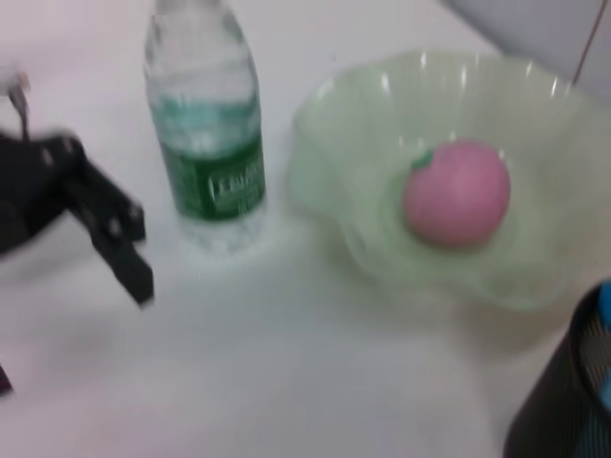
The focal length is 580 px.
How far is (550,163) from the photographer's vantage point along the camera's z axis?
1.313 feet

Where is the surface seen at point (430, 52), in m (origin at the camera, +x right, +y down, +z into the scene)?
(0.087, -0.131, 0.425)

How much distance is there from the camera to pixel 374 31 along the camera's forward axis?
22.06 inches

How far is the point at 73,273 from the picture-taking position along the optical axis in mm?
367

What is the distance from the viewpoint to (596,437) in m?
0.208

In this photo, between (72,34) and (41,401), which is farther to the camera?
(72,34)

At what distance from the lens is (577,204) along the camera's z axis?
1.230 ft

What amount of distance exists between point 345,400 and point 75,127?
1.007ft

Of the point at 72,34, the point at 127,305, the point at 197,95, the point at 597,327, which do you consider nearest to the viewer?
the point at 597,327

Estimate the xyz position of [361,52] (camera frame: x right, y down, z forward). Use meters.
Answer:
(0.046, -0.164, 0.535)

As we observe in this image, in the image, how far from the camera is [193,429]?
0.300 m

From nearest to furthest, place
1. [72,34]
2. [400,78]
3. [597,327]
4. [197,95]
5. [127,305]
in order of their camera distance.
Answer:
[597,327] → [197,95] → [127,305] → [400,78] → [72,34]

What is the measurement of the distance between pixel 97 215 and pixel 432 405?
0.194 metres

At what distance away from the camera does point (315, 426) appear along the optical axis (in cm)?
30.1

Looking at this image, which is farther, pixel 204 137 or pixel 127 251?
pixel 204 137

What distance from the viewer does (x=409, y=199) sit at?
0.366 m

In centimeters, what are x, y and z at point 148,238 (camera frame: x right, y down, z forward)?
(-10.9, 0.5, 38.7)

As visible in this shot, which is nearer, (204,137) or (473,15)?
(204,137)

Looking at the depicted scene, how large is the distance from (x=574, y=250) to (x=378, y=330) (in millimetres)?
129

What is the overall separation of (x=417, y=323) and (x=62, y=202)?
0.670ft

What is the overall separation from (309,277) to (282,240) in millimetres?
35

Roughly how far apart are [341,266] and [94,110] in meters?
0.254

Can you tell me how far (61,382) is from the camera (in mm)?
318
